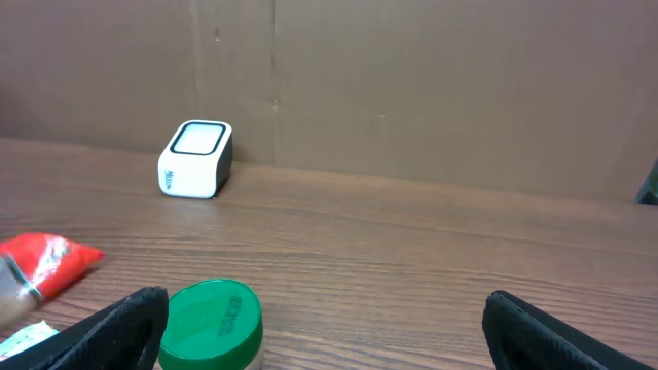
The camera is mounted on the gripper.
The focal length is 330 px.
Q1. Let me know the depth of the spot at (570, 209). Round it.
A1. 0.56 m.

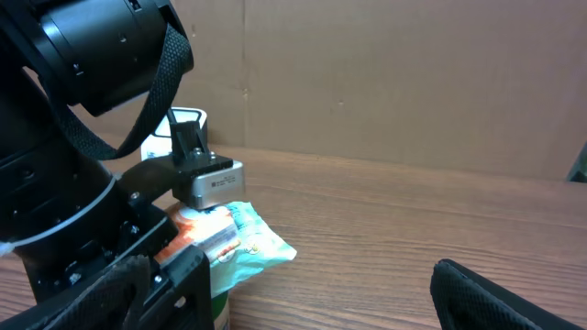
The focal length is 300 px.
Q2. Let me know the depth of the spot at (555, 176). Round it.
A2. 0.59 m.

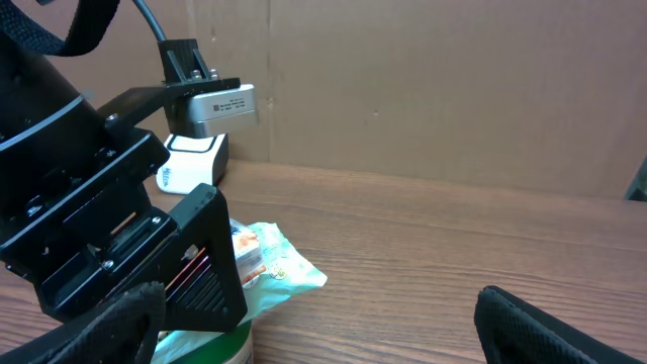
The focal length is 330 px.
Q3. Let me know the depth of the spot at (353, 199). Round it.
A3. 0.53 m.

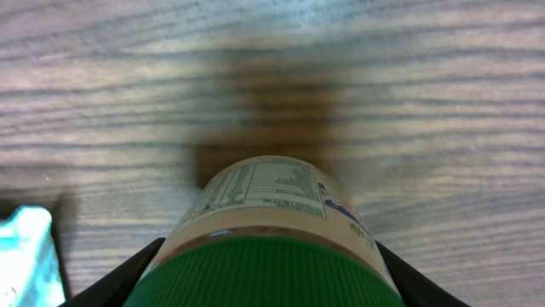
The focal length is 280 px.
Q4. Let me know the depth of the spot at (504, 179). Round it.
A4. 0.11 m.

